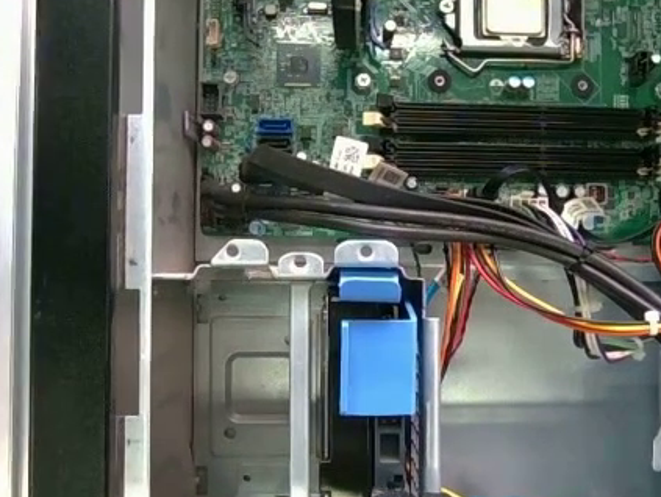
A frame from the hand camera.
Question: Can you tell if the spot at pixel [469, 74] is closer to the camera than the disk at pixel [378, 364]? (Y/N)
Answer: N.

Question: Can you tell if the spot at pixel [138, 91] is closer to the camera than the spot at pixel [252, 36]? (Y/N)
Answer: Y.

Question: Can you tell if the spot at pixel [633, 341] is closer to the camera than the spot at pixel [433, 418]? (Y/N)
Answer: N.

Question: Can you tell if the spot at pixel [614, 460] is closer to the camera than the spot at pixel [403, 214]? (Y/N)
Answer: N.

Question: Find the distance between the spot at pixel [252, 36] and the disk at pixel [378, 364].
Answer: Around 209 mm.

